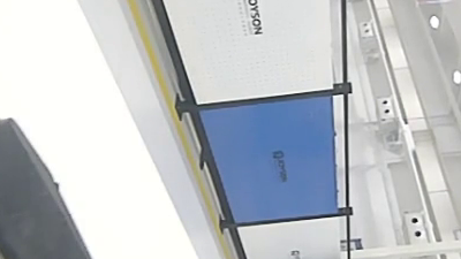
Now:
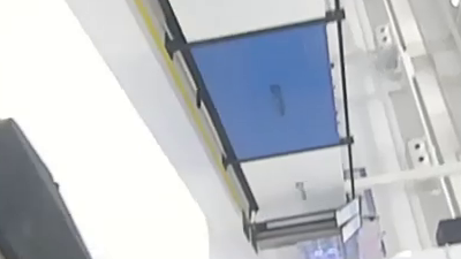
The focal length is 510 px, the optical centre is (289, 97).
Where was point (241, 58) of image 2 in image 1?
[247, 122]
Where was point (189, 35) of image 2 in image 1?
[200, 97]
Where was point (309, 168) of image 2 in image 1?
[306, 237]
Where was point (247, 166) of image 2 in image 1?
[244, 230]
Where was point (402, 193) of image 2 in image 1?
out of view
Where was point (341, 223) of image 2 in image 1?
out of view
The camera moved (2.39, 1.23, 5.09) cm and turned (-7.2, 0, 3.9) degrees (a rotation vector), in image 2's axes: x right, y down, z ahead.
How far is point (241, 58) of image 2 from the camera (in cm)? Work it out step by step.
Same point in image 1: (247, 122)
Lens distortion: small
Corrected for the turn = (247, 122) rotated by (7.2, 0, -3.9) degrees = (247, 61)
Shift in x = 247 - 241 = 6 px, too small to triangulate
Estimated depth ≈ 228.6 cm
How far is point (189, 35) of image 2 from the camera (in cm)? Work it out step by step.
Same point in image 1: (200, 97)
Lens distortion: small
Corrected for the turn = (200, 97) rotated by (7.2, 0, -3.9) degrees = (197, 39)
Shift in x = 197 - 189 = 8 px, too small to triangulate
Estimated depth ≈ 217.8 cm
